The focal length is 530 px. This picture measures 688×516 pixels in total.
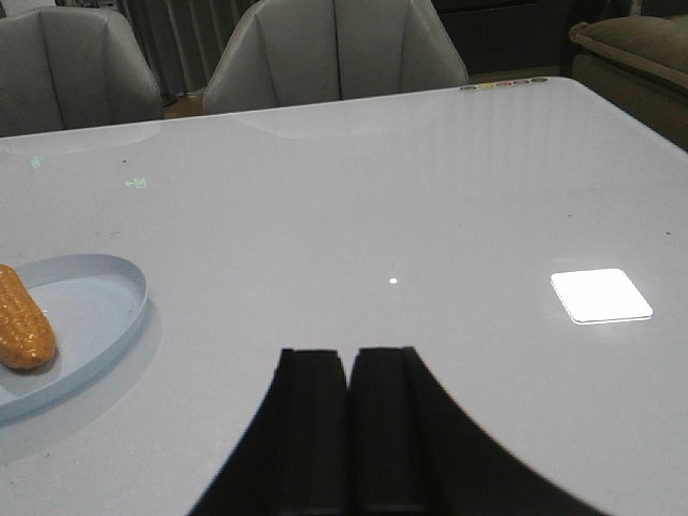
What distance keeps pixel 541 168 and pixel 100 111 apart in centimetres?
96.3

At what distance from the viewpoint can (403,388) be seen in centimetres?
9.8

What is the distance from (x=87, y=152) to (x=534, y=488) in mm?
800

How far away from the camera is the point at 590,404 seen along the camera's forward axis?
303 millimetres

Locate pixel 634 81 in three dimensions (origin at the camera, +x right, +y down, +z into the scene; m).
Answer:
(0.717, -0.401, 1.302)

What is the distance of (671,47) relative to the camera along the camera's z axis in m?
1.197

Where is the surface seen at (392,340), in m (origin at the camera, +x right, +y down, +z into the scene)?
(0.036, 0.065, 0.364)

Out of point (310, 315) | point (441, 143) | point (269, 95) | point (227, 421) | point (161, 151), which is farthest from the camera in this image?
point (269, 95)

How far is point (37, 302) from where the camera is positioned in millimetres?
446

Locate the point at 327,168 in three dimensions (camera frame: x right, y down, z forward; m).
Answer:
(-0.016, -0.092, 0.628)

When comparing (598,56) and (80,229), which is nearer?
(80,229)

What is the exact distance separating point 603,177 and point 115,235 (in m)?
0.494

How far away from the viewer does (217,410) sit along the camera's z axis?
0.328 meters

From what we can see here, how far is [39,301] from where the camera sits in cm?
44.7

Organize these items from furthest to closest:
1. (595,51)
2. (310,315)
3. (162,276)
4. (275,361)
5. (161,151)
(595,51)
(161,151)
(162,276)
(310,315)
(275,361)

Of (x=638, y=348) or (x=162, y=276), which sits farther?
(x=162, y=276)

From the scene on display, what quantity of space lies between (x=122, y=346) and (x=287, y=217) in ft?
0.679

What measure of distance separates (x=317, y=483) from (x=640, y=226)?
461 millimetres

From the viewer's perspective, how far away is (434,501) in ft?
0.235

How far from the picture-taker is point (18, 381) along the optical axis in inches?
14.47

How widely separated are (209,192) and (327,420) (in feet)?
1.760

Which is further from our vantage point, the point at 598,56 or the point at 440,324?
the point at 598,56

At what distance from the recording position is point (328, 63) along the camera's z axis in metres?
1.029
